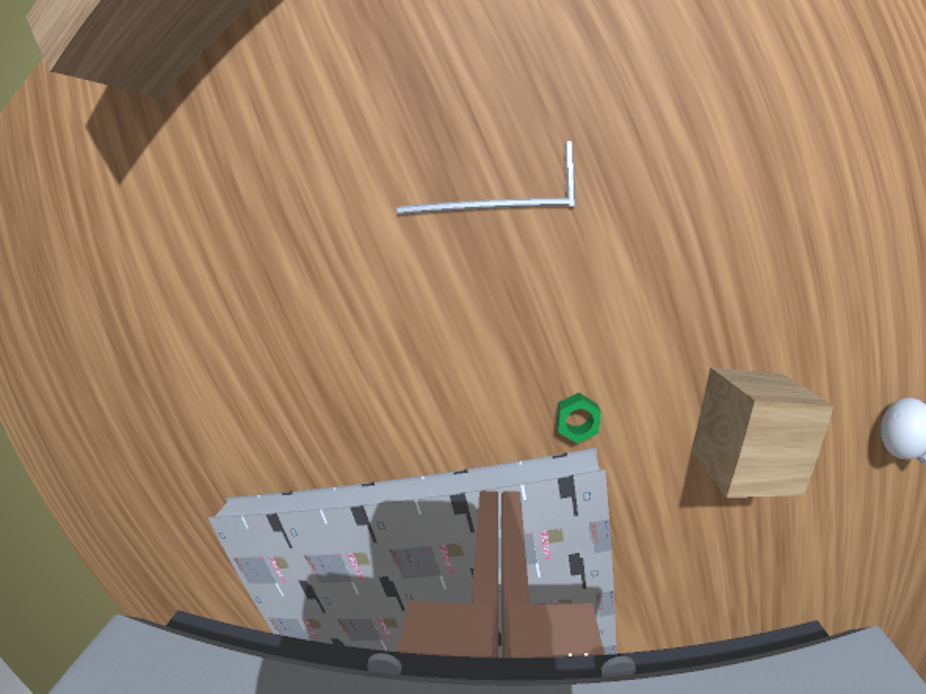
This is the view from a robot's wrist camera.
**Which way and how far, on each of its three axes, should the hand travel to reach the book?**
1.6 inches left / 2.9 inches down / 3.1 inches forward

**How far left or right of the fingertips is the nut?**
1.6 inches right

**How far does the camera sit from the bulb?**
7.5 inches

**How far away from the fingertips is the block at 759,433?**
4.8 inches

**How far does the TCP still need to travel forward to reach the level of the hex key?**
3.6 inches

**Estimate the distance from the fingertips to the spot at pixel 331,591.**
6.6 inches

